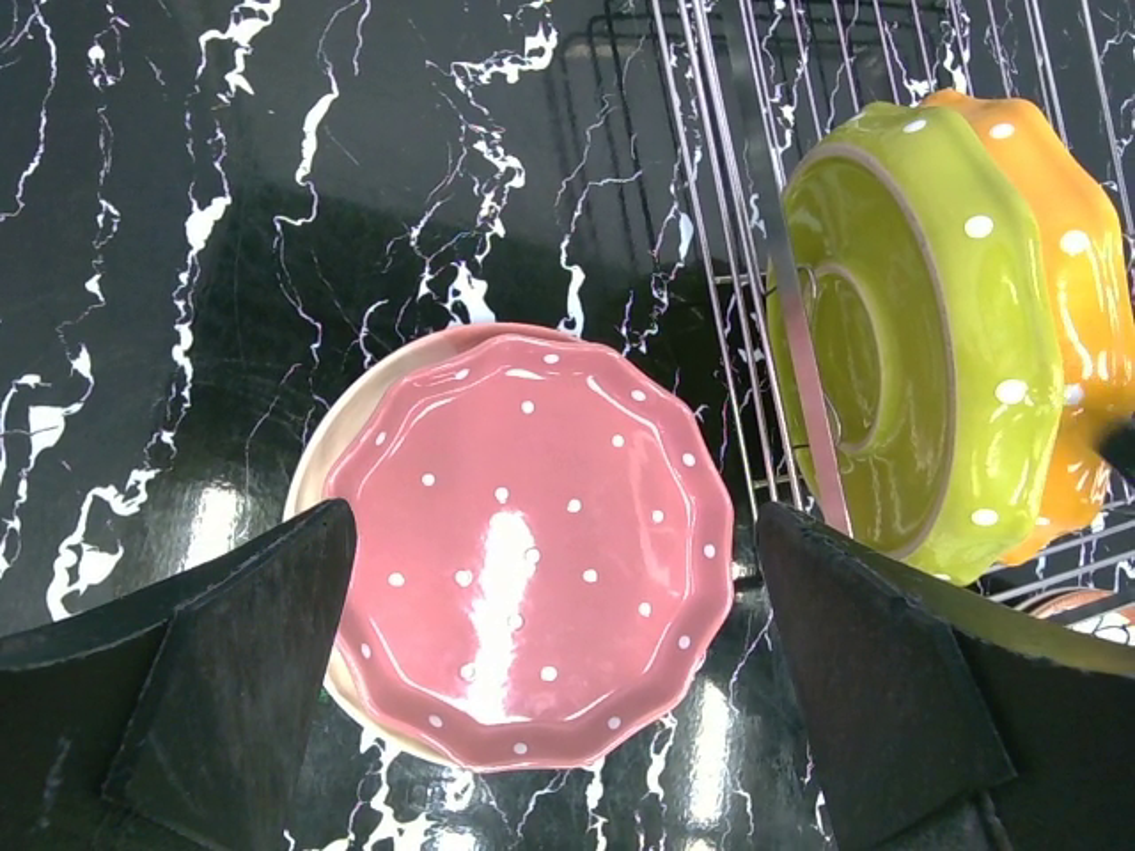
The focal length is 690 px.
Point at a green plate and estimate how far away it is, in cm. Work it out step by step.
Position in the image: (889, 355)
Opposite edges: (886, 103), (985, 569)
Size in the image = sqrt((985 - 886)^2 + (569 - 103)^2) = 476 px
True size ≈ 17.3 cm
Depth = focal length * true size / size in the image = 690 * 17.3 / 476 = 25.1 cm
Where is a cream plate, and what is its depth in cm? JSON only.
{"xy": [305, 488], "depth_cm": 29.4}
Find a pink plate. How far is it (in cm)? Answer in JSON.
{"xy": [524, 550], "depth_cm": 32.6}
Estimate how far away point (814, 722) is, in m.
0.117
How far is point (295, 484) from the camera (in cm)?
29.7
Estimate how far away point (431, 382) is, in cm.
30.8
